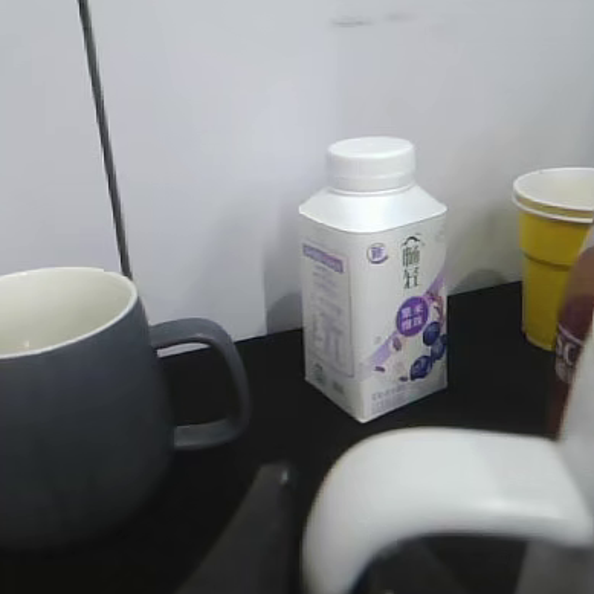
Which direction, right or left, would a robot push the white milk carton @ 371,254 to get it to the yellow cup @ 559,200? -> Right
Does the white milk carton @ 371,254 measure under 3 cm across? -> No
